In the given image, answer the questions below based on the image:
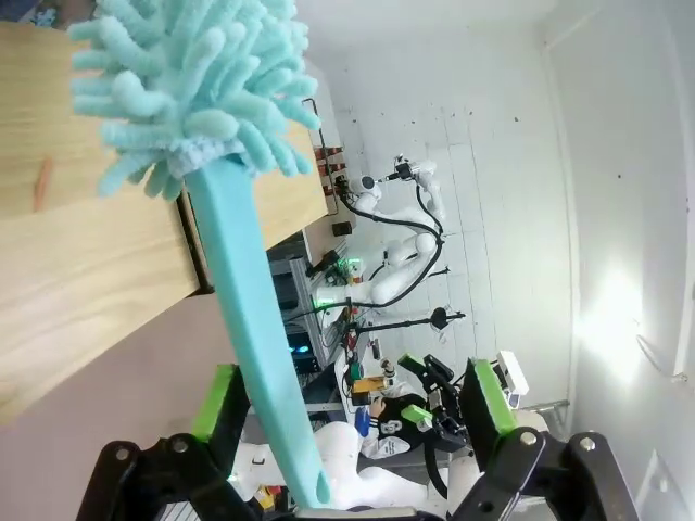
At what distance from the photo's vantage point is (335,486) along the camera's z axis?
0.81 meters

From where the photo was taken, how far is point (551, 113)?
281.7 centimetres

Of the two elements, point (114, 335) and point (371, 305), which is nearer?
point (114, 335)

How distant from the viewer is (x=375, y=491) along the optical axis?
866mm

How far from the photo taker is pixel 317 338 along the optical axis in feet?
6.61

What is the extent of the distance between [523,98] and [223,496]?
345.2 cm

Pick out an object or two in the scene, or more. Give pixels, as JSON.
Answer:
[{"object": "teal handle", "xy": [244, 315]}]

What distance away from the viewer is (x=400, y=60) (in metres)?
2.95

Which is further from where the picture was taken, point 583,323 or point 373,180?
point 583,323

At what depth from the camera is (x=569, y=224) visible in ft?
10.00

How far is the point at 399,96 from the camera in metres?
3.07

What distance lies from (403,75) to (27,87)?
3.28 metres

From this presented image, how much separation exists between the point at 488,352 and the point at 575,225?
146.1 cm

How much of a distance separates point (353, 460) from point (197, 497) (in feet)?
2.97

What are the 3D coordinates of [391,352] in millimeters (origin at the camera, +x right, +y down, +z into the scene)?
(406, 802, 3613)

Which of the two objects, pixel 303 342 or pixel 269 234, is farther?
pixel 303 342

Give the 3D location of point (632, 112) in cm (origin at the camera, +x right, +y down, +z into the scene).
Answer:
(156.3, -84.7, 164.6)

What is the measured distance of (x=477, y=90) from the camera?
2.92 meters
